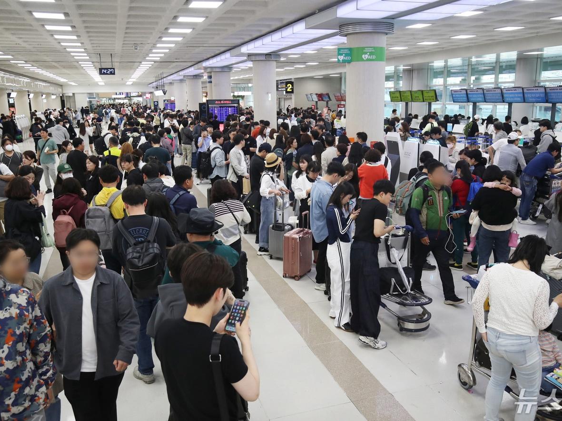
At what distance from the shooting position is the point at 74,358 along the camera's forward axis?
278 centimetres

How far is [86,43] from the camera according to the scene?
16.0 m

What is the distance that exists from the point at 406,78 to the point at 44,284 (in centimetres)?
2813

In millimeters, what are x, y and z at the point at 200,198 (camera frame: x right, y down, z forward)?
(-2031, -294, 12034)

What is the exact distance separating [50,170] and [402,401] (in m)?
10.7

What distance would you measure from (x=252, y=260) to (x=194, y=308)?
5.64 metres

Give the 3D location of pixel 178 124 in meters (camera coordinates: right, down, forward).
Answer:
(-4.31, -3.60, 19.96)

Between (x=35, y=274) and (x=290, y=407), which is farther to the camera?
(x=290, y=407)

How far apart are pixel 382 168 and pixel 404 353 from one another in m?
3.11

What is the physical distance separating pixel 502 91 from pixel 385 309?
15822mm

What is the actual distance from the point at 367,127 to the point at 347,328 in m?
7.51

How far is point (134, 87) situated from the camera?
6264 cm

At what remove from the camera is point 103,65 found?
1056 inches

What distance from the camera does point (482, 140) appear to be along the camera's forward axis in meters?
13.6

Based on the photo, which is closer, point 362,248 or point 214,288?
point 214,288

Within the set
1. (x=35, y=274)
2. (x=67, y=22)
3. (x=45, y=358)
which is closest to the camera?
(x=45, y=358)

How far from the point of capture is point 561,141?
47.4 ft

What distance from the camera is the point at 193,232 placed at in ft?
11.8

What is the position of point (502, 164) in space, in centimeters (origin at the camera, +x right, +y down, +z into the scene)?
(455, -95, 986)

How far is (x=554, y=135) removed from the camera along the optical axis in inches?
437

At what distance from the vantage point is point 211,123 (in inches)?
652

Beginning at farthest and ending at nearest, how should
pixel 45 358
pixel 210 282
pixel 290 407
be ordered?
1. pixel 290 407
2. pixel 45 358
3. pixel 210 282

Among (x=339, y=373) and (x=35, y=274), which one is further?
(x=339, y=373)
